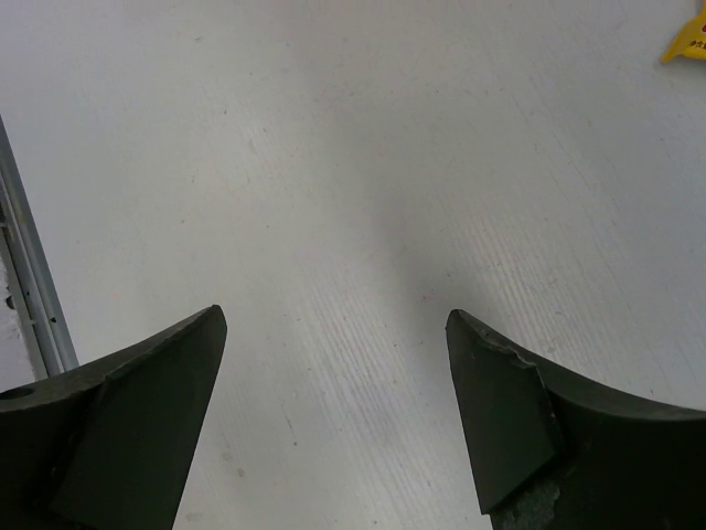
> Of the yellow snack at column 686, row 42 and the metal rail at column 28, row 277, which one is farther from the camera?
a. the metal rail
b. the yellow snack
a.
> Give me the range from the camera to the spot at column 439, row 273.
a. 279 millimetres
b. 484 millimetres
a.
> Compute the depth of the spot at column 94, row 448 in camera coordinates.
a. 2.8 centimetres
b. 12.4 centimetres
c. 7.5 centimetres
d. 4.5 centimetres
c.
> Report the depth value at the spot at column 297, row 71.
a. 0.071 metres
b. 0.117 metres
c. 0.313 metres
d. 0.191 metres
c.
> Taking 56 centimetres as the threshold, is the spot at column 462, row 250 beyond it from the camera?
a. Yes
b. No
b.
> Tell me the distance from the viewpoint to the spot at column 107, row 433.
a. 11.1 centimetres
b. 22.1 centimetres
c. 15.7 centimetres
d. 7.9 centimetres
d.
